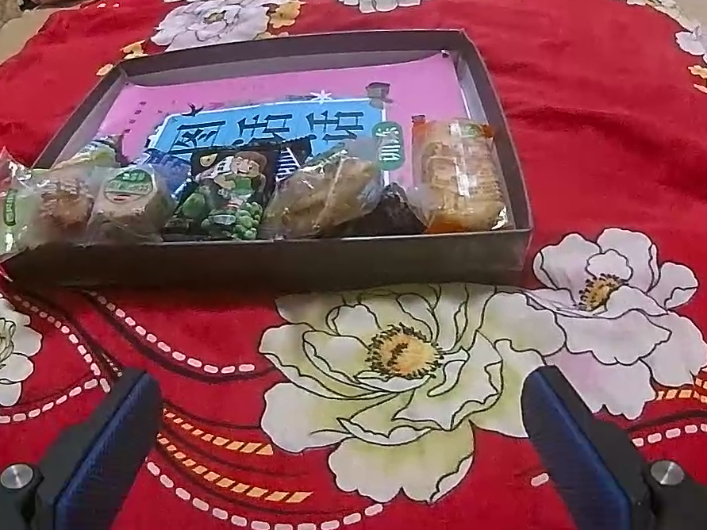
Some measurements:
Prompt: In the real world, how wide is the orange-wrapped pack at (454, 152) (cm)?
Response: 4.5 centimeters.

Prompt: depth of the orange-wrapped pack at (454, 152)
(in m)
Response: 0.254 meters.

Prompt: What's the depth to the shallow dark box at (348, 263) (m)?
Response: 0.222 meters.

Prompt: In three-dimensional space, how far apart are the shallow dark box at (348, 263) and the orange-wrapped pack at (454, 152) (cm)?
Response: 8.7 centimeters.

